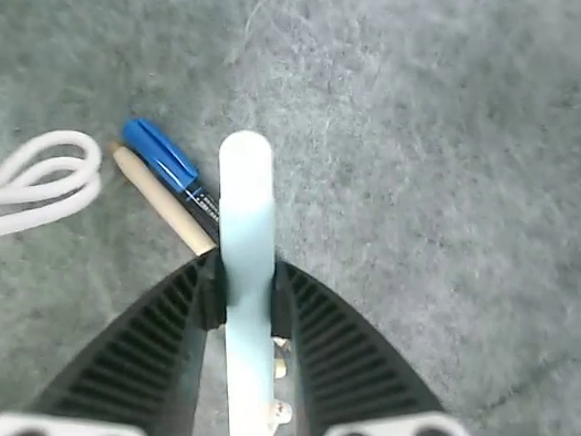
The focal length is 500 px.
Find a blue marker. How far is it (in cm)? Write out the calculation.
Location: (145, 139)
Edges: (167, 187), (192, 164)
Apparent size = √((192 - 167)² + (187 - 164)²) = 34 px
Real size ≈ 1.7 cm
Distance = focal length × real size / apparent size = 500 × 1.7 / 34 = 25.0 cm
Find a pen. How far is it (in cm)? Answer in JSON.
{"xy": [135, 170], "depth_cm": 24.3}
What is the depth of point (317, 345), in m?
0.10
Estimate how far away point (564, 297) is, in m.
0.26
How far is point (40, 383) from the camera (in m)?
0.27
